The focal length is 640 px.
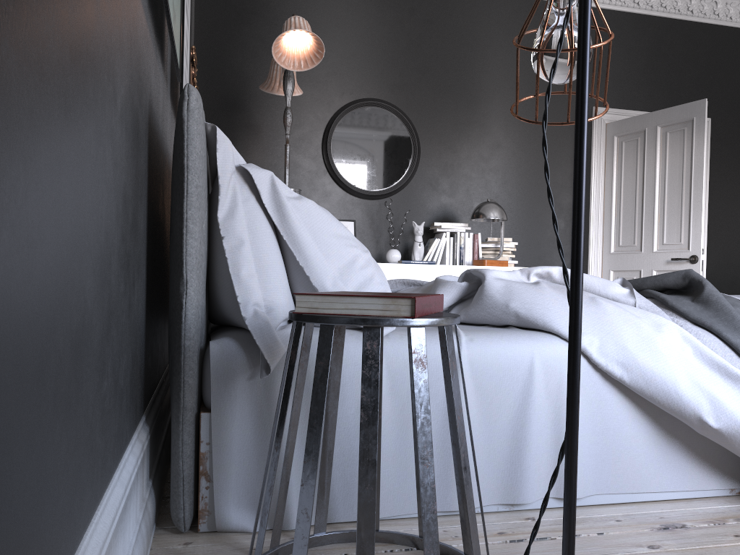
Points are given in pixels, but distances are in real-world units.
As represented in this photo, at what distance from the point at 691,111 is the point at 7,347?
617 centimetres

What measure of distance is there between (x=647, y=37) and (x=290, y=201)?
5.94m

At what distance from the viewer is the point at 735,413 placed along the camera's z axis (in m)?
2.02

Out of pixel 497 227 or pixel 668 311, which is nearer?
pixel 668 311

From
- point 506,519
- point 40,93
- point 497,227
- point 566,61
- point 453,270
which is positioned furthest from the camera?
point 497,227

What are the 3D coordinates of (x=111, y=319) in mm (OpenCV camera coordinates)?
(-513, 59, 1273)

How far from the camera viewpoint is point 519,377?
2.08 meters

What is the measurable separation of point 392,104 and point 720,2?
12.3 feet

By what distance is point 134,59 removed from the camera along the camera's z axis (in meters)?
1.55

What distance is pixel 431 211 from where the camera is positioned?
6.05 m

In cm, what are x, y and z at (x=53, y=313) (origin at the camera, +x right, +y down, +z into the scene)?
(-40, 3, 80)

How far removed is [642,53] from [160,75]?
19.0 ft

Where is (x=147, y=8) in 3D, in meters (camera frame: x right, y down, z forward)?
(-0.63, -0.80, 1.82)

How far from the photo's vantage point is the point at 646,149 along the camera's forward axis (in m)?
6.05

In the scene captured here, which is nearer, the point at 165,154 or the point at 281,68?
the point at 165,154

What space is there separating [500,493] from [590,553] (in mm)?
352

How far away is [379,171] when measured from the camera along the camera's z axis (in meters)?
5.89

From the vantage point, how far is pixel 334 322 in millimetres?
1333

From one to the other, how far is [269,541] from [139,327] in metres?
0.70

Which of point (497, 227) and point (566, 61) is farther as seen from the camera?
point (497, 227)

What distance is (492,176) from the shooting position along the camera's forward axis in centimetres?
619

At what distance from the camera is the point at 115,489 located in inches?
51.8

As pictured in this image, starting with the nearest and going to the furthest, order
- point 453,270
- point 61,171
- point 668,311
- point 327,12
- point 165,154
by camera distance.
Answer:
point 61,171 → point 668,311 → point 165,154 → point 453,270 → point 327,12
